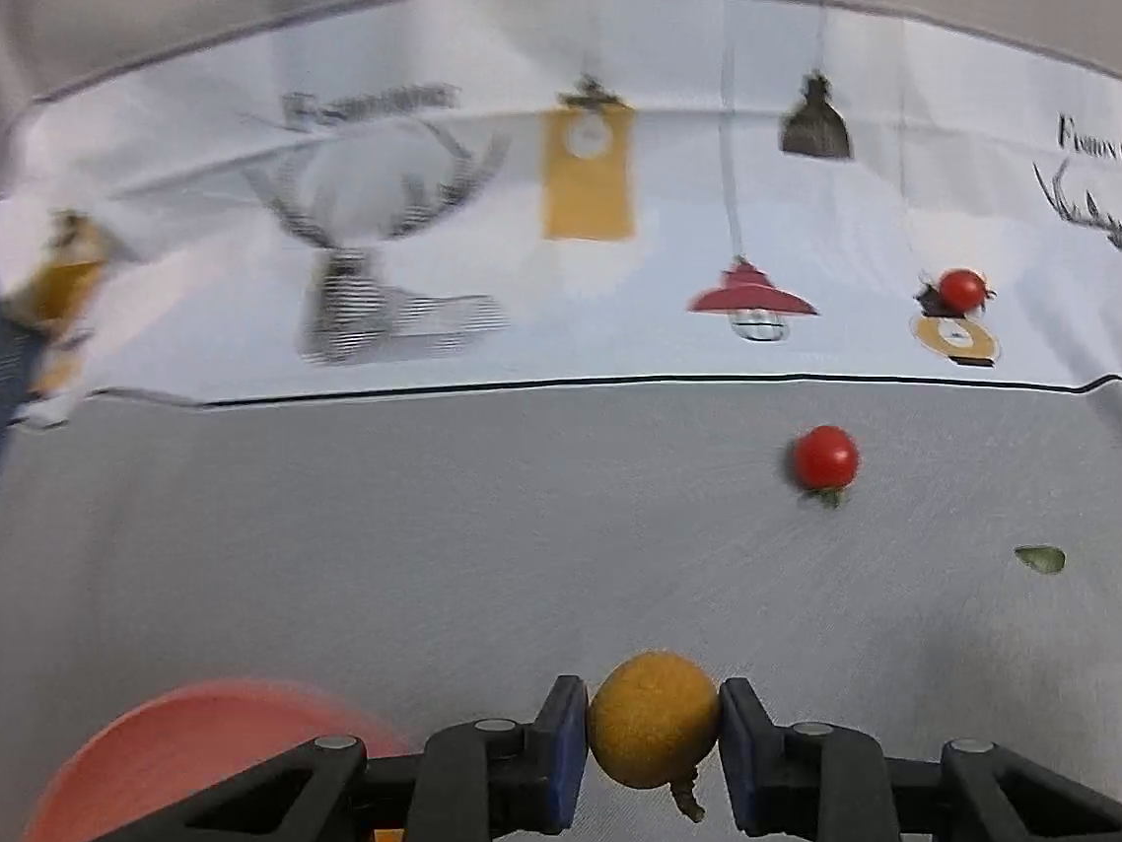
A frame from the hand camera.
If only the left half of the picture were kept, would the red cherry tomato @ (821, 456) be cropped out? Yes
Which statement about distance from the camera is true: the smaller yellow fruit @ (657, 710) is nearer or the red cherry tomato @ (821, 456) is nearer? The smaller yellow fruit is nearer
